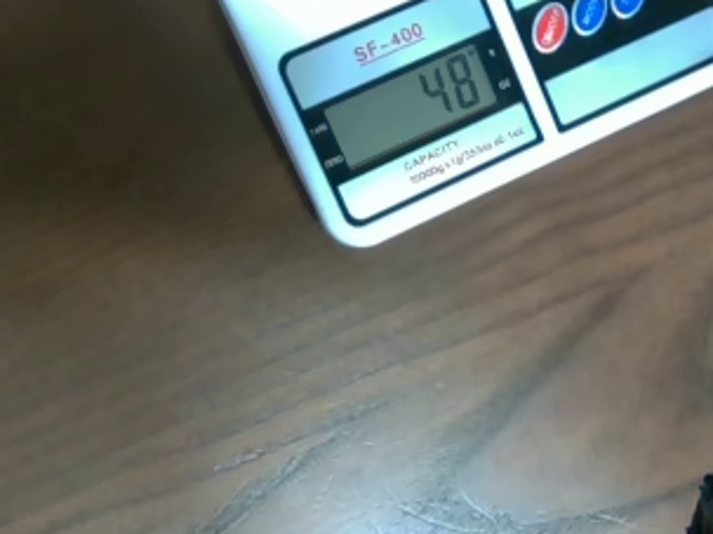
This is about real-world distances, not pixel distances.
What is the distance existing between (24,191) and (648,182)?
20.2cm

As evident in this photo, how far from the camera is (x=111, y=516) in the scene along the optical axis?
0.228 m

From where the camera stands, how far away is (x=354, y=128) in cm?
22.7

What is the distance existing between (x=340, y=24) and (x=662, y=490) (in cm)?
18.2

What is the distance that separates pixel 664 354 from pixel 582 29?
0.360 feet

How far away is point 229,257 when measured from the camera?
0.238m

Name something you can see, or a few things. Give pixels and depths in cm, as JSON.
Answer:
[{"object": "display", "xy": [422, 88], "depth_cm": 23.1}]

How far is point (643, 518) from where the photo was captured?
0.253 meters

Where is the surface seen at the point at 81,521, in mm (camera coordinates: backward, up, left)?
(-227, -76, 83)

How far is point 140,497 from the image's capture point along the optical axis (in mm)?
230

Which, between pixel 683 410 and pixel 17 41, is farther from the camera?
pixel 683 410

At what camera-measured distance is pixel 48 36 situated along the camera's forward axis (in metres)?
0.234

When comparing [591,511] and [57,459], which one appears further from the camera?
[591,511]

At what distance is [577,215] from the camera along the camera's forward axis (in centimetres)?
25.6

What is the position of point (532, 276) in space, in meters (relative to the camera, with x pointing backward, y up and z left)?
(-0.253, -0.003, -0.058)

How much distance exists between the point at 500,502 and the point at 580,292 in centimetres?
7.3

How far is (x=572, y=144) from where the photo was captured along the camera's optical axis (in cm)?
24.2
